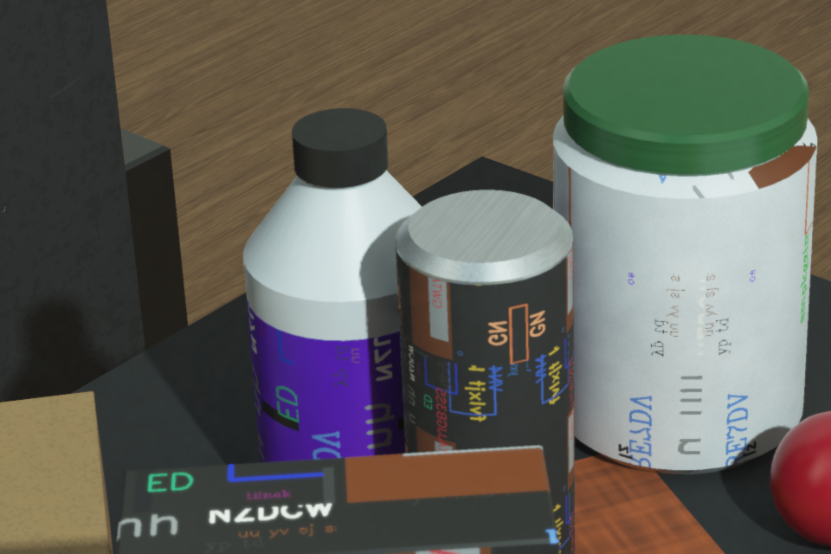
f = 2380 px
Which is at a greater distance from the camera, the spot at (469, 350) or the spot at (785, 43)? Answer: spot at (785, 43)
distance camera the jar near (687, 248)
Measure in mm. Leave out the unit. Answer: 776
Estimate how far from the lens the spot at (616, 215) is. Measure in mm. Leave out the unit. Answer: 778
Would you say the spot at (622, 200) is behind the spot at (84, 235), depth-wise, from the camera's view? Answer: no
